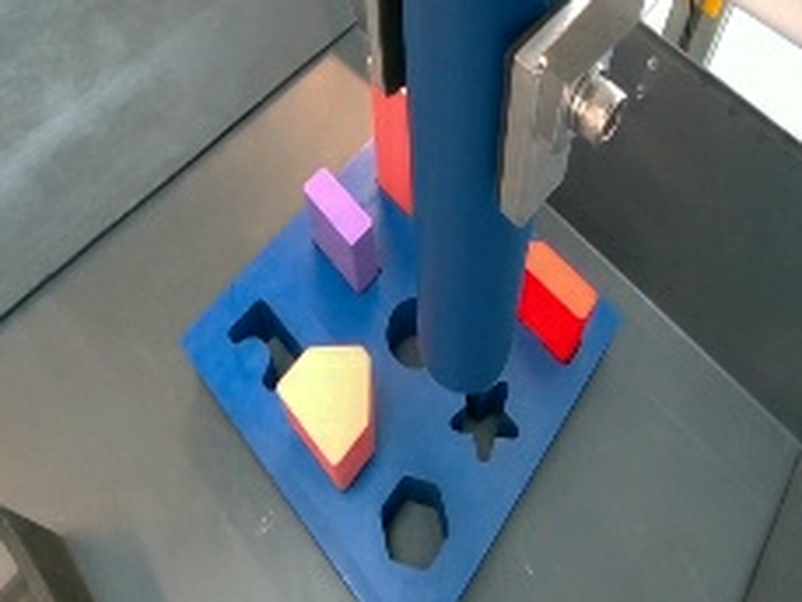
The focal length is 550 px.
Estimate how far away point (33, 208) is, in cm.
44.5
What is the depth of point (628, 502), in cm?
39.6
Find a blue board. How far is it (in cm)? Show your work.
Location: (418, 456)
Endpoints: (219, 298), (519, 492)
Span in the image = sqrt((519 - 219)^2 + (492 - 298)^2) = 357 px
Real span ≈ 23.5 cm
Distance from the camera = focal length * real span / span in the image = 550 * 23.5 / 357 = 36.2 cm
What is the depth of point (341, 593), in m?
0.366
